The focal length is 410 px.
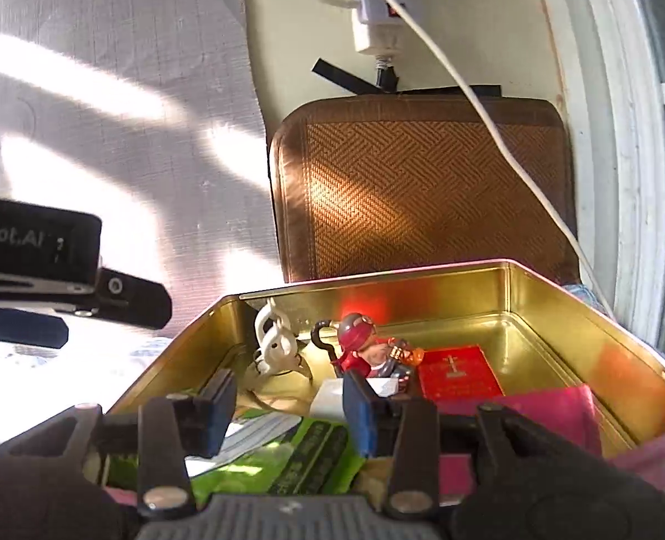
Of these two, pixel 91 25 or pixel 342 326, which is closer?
pixel 342 326

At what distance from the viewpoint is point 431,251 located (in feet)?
1.49

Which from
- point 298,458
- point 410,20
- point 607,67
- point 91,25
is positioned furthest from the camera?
point 607,67

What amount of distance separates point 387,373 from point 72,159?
1.310 ft

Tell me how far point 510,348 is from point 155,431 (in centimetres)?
36.7

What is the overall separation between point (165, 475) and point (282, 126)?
39.0 centimetres

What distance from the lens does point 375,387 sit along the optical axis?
0.28 meters

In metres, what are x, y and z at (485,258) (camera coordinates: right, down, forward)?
(0.180, -0.015, 0.464)

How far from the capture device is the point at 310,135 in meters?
0.40

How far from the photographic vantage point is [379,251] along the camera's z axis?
0.44 metres

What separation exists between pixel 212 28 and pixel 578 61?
1.445 ft

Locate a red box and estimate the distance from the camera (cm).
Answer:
[459, 378], 28.6 cm

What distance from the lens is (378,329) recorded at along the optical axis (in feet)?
1.43

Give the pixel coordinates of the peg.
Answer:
[275,348]

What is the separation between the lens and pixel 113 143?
394 millimetres

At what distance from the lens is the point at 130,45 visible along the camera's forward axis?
0.37 metres

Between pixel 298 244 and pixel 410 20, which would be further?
pixel 298 244

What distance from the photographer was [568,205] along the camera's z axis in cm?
46.7

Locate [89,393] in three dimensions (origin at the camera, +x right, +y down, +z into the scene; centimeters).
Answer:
(-24.6, 12.6, 35.7)
